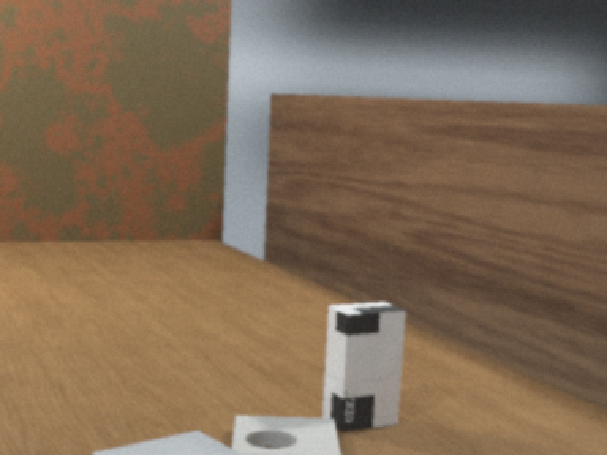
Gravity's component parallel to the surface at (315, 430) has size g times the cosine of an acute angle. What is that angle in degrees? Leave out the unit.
90
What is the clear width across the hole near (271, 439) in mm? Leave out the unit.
36
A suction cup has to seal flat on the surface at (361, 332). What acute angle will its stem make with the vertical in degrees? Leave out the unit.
90
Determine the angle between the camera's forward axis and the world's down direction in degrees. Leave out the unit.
83
